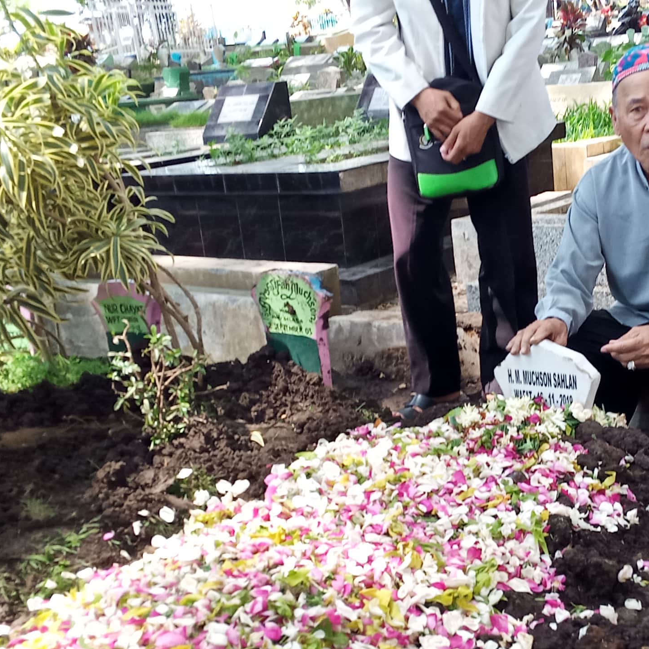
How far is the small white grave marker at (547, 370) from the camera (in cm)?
320.9
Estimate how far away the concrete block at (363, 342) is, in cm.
431.6
